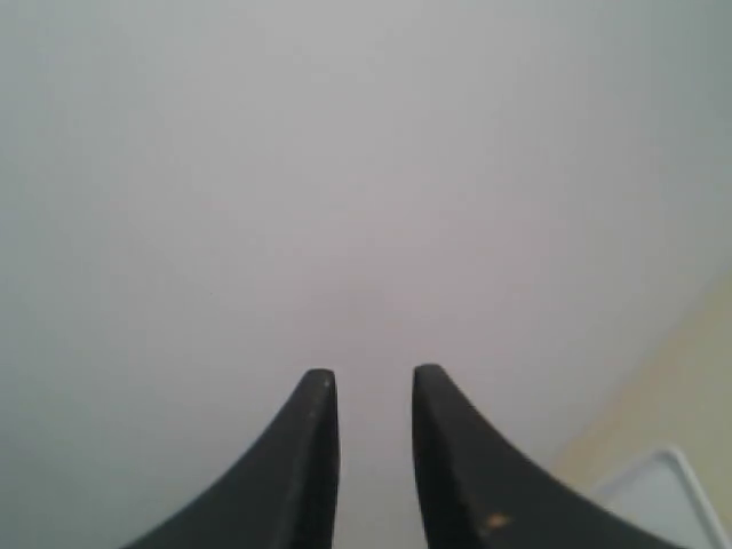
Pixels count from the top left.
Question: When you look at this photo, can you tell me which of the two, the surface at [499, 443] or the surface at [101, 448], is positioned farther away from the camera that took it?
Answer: The more distant is the surface at [101, 448].

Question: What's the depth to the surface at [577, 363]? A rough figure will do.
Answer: About 25 inches.

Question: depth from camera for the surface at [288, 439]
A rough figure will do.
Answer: The surface at [288, 439] sits about 3 inches away.

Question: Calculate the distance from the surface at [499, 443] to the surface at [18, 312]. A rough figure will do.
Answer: Straight line: 24 inches.

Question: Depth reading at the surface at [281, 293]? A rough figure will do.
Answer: It's roughly 23 inches from the lens.

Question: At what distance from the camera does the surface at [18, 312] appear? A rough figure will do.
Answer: About 23 inches.

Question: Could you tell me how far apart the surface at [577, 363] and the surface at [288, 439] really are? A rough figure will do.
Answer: About 24 inches.

